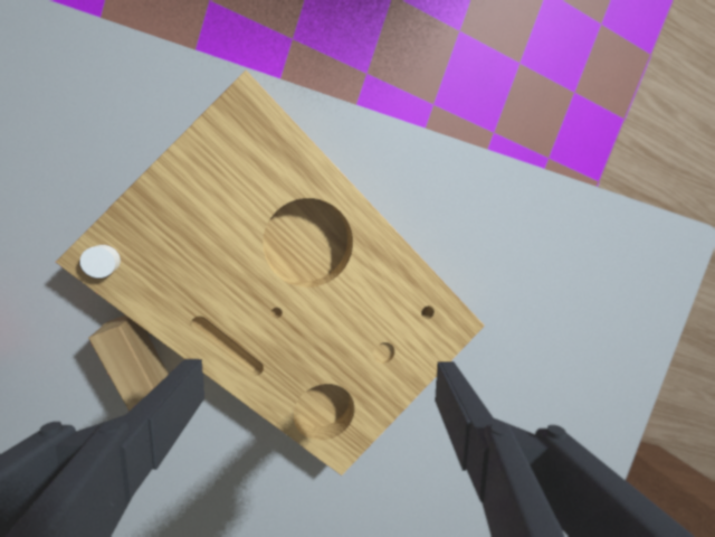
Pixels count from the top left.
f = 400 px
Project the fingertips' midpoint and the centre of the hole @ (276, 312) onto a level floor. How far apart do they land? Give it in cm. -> 1.7
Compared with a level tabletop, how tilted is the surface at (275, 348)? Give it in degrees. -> 0
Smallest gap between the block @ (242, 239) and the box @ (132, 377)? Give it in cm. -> 0.4
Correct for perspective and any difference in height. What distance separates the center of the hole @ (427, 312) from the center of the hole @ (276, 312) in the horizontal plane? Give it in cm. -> 8.5
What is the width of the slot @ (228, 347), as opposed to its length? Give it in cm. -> 0.9
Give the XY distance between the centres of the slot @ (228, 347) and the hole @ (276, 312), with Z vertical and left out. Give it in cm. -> 3.0
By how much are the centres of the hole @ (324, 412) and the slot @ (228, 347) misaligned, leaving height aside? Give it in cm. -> 6.6
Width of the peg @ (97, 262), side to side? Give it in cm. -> 1.4
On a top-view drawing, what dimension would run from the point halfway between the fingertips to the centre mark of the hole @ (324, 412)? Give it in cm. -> 5.2
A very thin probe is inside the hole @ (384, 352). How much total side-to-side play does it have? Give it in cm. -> 1.3
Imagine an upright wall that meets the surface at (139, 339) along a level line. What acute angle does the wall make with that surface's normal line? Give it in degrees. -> 90
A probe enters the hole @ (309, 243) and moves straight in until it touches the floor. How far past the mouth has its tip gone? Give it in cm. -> 1.5
